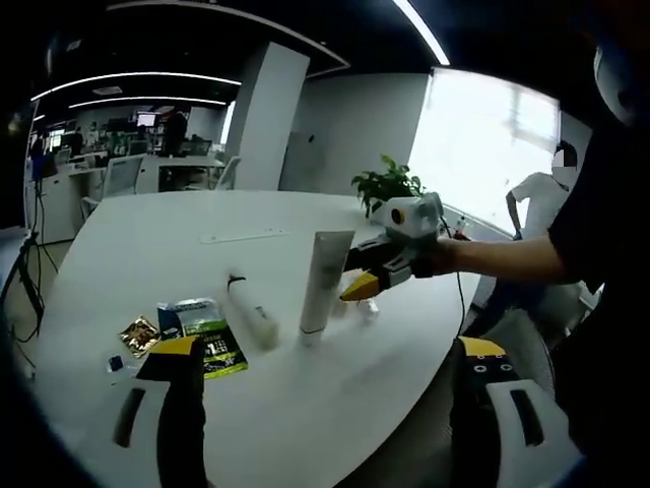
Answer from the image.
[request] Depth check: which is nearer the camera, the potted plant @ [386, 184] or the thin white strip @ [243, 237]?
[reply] the thin white strip
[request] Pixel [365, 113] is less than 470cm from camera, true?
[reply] yes
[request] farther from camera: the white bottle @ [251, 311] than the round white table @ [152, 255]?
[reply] no
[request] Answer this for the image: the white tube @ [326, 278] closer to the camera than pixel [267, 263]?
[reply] yes
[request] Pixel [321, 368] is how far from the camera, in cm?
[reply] 27.4cm
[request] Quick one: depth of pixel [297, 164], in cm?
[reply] 382.4cm
